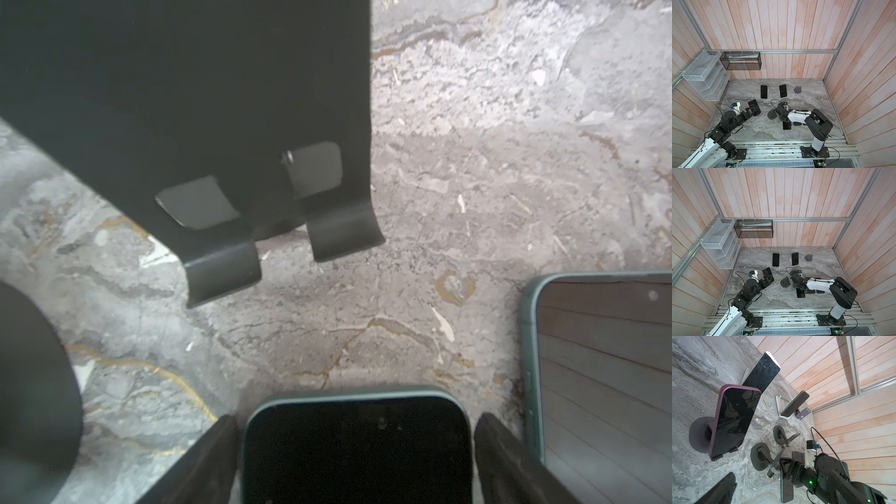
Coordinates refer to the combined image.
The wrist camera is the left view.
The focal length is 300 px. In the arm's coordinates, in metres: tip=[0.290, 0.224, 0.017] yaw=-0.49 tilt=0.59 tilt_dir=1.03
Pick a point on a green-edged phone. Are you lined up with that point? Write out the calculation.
Green-edged phone: at (357, 479)
Where the gripper would land: (351, 430)
Offset right in the picture ≈ 0.001 m
Offset up in the picture ≈ -0.013 m
Picture right, in the arm's axes = (cos(yaw), sin(yaw)) = (cos(-0.49), sin(-0.49)) = (0.882, -0.471)
Picture up, in the arm's axes = (-sin(yaw), cos(yaw)) = (0.471, 0.882)
Move = offset right × picture right + offset up × picture up = 0.001 × (0.882, -0.471) + (-0.013) × (0.471, 0.882) = (-0.005, -0.012) m
Goal = tip + move = (0.290, 0.224) + (-0.005, -0.012) = (0.285, 0.212) m
Distance to move = √((-0.005)² + (-0.012)²) = 0.013 m
Lined up (within 0.02 m)? 0.013 < 0.02, so yes
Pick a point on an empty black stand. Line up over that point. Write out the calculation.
Empty black stand: at (208, 116)
Where the gripper would land: (351, 430)
Offset right in the picture ≈ -0.027 m
Offset up in the picture ≈ 0.070 m
Picture right, in the arm's axes = (cos(yaw), sin(yaw)) = (cos(-0.49), sin(-0.49)) = (0.882, -0.471)
Picture up, in the arm's axes = (-sin(yaw), cos(yaw)) = (0.471, 0.882)
Move = offset right × picture right + offset up × picture up = -0.027 × (0.882, -0.471) + 0.070 × (0.471, 0.882) = (0.009, 0.074) m
Goal = tip + move = (0.290, 0.224) + (0.009, 0.074) = (0.299, 0.298) m
Distance to move = √(0.009² + 0.074²) = 0.075 m
Lined up before moving (within 0.02 m)? 0.075 ≥ 0.02, so no
